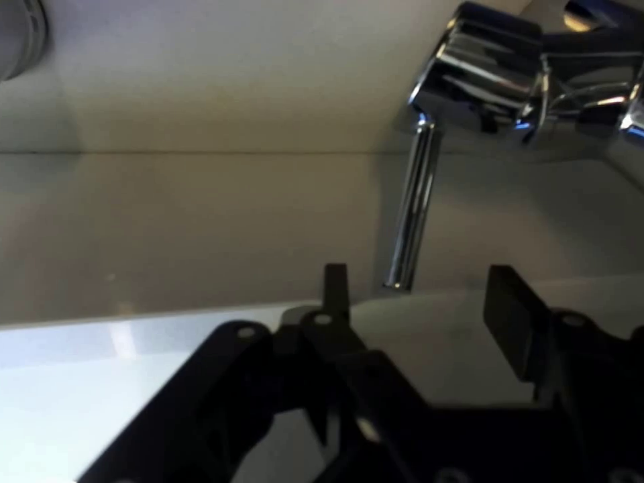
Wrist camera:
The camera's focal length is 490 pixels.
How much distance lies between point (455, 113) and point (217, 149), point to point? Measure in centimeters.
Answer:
Roughly 11.4cm.
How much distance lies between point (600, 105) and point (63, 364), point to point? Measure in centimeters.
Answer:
Roughly 19.6cm.
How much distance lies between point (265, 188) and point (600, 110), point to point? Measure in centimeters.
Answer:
Roughly 13.0cm.
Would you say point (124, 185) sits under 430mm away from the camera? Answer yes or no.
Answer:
Yes.
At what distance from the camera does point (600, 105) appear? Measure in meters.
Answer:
About 0.166m.
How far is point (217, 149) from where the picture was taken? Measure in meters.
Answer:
Roughly 0.230m.
